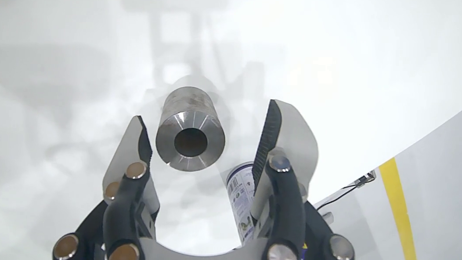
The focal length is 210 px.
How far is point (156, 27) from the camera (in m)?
0.139
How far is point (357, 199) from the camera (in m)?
1.025
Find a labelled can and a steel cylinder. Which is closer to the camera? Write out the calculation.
Labelled can: pixel (239, 188), depth ≈ 16.9 cm
Steel cylinder: pixel (190, 140), depth ≈ 11.9 cm
Compare the depths: 11.9 < 16.9
Answer: steel cylinder
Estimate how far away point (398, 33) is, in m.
0.155
